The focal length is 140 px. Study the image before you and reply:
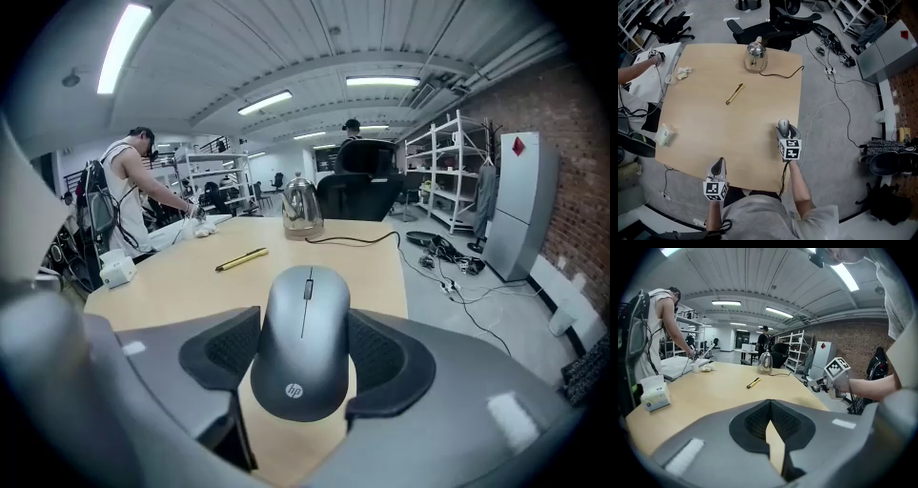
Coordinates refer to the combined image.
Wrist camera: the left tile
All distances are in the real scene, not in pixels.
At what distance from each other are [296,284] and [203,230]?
2.576 feet

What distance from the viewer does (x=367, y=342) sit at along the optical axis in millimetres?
66

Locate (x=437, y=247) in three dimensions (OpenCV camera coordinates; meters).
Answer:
(1.618, 0.103, 1.401)

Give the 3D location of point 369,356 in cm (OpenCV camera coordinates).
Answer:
(3.6, 6.5, 6.2)

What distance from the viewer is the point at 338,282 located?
0.10 metres

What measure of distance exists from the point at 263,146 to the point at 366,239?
590.8 cm

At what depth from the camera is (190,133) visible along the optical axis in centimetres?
252.1

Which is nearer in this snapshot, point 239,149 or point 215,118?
point 215,118

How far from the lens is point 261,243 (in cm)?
52.2

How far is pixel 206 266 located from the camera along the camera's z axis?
1.323 ft

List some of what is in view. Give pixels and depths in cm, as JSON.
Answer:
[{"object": "computer mouse", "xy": [305, 339], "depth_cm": 7.8}]

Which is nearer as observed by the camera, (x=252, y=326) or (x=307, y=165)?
(x=252, y=326)

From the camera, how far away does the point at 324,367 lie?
68 mm

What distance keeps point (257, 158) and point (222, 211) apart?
14.460ft

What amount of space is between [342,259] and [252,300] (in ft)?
0.79

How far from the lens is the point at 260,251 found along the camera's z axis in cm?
43.6

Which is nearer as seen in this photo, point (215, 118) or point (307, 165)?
point (215, 118)

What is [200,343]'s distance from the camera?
46mm
